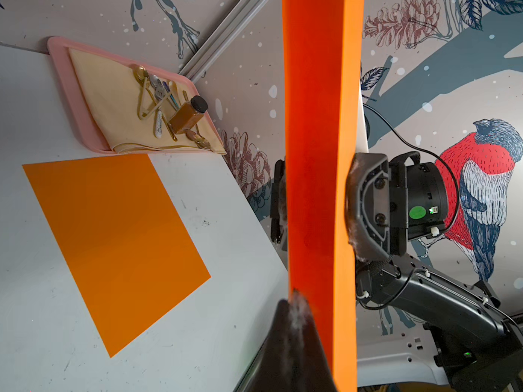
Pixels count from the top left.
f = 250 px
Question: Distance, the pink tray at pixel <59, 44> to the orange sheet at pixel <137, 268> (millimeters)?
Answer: 463

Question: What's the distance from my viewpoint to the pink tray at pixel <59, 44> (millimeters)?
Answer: 523

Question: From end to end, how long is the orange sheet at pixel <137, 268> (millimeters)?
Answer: 292

